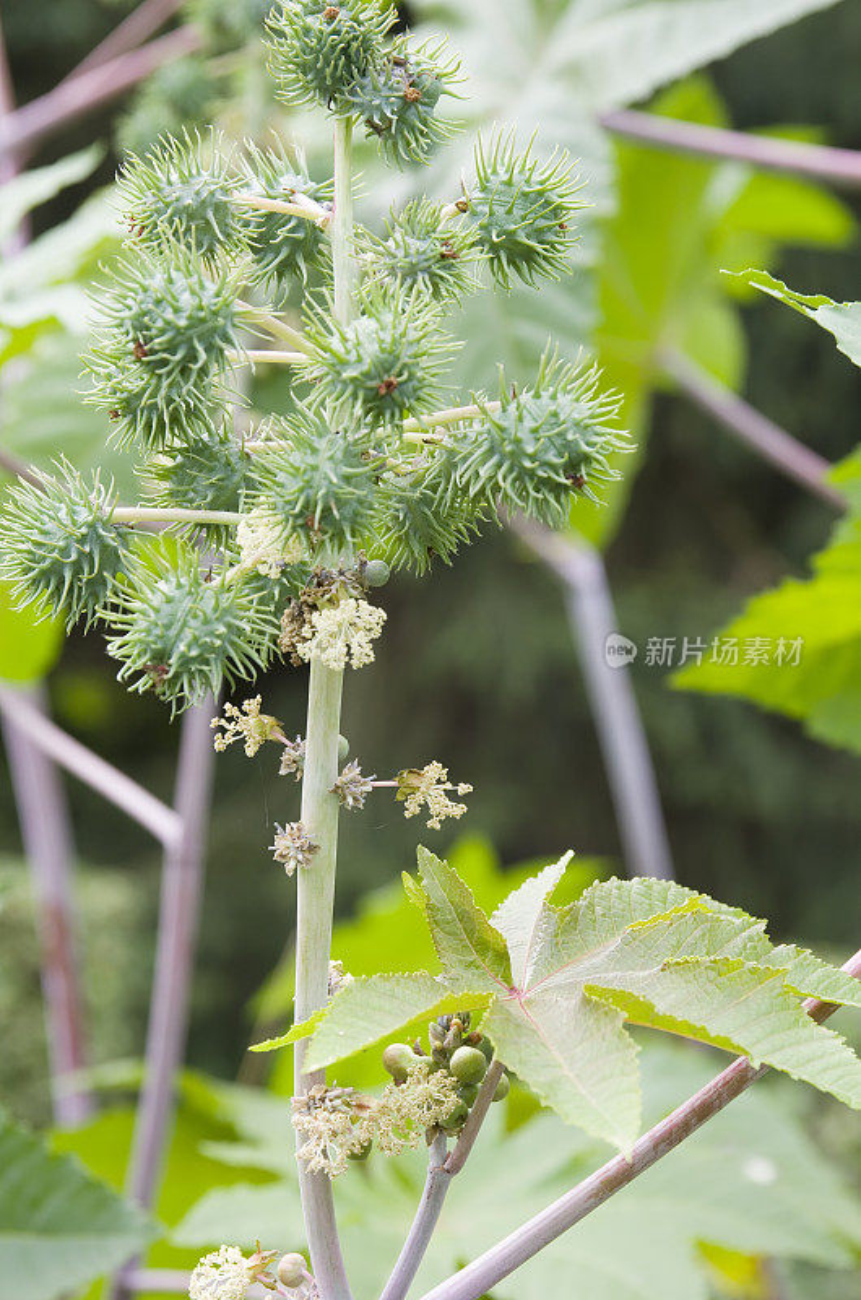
required jaw opening for the spiny capsule seen at column 523, row 212: 3 centimeters
depth reading for the spiny capsule seen at column 523, row 212: 40 centimeters
